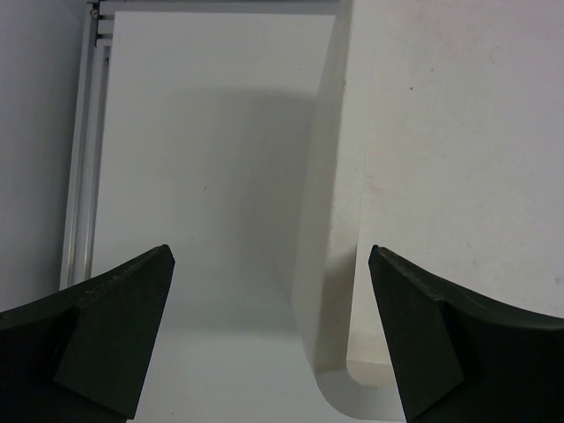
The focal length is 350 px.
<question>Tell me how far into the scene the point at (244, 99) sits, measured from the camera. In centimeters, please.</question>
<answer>45.5</answer>
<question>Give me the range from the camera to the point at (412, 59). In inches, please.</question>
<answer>8.1</answer>
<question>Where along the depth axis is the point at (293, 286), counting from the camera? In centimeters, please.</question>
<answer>41.1</answer>
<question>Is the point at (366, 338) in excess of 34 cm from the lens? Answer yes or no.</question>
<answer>No</answer>
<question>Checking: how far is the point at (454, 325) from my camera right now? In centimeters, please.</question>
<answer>7.7</answer>
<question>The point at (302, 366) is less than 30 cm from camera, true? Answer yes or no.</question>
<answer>No</answer>
